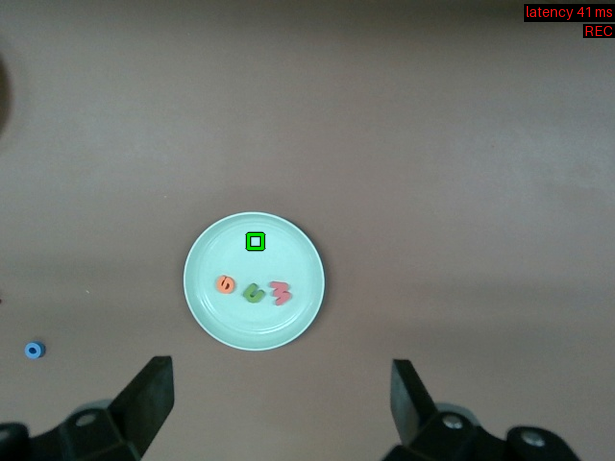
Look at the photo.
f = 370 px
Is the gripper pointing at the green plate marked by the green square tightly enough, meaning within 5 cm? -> No.
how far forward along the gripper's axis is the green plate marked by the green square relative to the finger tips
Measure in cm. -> 37.3
